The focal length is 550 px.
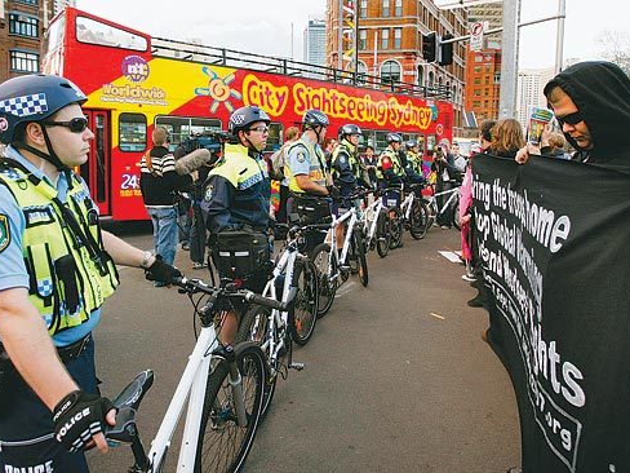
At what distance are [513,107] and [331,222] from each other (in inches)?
335

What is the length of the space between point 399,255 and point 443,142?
10695 mm

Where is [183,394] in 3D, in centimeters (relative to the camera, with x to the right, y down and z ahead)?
(-56, 68, 238)

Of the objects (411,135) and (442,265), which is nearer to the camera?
(442,265)

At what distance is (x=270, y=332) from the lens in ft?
13.1

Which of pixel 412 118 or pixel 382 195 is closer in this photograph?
pixel 382 195

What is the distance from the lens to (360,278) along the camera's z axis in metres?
7.77

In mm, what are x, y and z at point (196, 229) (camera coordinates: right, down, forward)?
(-1770, -106, 8321)

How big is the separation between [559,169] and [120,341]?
4.35 meters

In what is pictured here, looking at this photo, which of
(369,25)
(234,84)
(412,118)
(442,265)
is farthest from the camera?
(369,25)

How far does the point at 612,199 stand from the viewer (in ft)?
6.66

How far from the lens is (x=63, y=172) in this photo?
2.24m

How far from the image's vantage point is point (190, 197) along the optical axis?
29.0ft

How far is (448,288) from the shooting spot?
7.63m

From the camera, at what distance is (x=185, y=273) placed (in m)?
8.32

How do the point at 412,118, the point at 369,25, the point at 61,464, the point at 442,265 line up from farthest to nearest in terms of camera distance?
the point at 369,25, the point at 412,118, the point at 442,265, the point at 61,464

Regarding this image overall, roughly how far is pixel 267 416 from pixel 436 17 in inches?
3292

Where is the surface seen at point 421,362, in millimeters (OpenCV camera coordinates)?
(957, 1131, 4912)

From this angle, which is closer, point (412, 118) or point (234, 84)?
point (234, 84)

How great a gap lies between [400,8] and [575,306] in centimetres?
7372

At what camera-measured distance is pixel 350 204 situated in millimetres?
8221

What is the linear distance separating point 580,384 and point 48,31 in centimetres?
1274

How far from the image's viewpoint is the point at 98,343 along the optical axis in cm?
529
